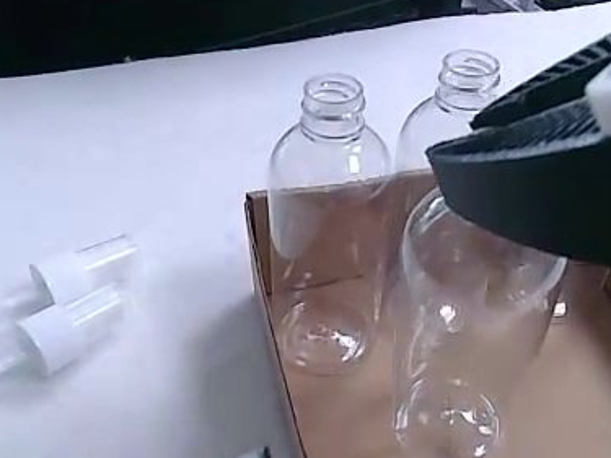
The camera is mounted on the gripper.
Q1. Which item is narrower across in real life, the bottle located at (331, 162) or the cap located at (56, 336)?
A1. cap

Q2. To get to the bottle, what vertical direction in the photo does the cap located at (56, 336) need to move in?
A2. up

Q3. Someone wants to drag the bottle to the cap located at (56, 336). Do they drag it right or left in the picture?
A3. left

